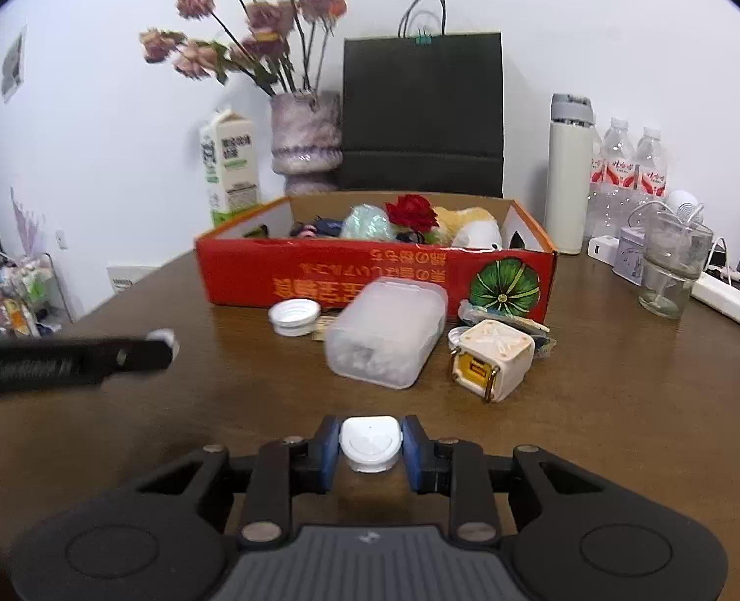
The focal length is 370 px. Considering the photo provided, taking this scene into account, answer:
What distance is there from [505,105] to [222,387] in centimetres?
61.0

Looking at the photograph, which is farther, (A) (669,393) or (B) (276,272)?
(B) (276,272)

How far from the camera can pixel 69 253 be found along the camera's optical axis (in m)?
1.152

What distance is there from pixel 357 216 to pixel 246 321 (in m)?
0.155

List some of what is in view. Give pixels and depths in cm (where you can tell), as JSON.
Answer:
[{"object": "white flask", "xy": [568, 175], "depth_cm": 43.4}, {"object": "white ribbed lid", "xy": [294, 316], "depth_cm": 29.8}, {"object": "small white rounded case", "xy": [370, 443], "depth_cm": 11.9}, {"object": "frosted plastic container", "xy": [386, 332], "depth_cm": 23.3}, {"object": "glass jar", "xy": [671, 271]}, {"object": "power strip", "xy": [728, 298]}]

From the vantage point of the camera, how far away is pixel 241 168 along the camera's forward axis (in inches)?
21.95

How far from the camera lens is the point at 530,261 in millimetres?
265

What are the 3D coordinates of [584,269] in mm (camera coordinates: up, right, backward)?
(47, 284, -428)

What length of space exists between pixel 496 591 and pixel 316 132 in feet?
2.053

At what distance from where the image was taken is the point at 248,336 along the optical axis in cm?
30.3

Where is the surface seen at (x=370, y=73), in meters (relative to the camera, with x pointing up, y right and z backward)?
(0.362, 0.001, -0.501)

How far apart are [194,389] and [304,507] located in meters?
0.132

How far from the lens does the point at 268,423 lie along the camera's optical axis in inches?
8.27

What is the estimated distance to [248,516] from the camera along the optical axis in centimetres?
5.6

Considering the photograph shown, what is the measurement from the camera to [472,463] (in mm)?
80

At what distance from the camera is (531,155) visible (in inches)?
22.40

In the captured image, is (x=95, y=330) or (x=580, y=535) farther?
(x=95, y=330)

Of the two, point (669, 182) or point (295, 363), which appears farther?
point (669, 182)
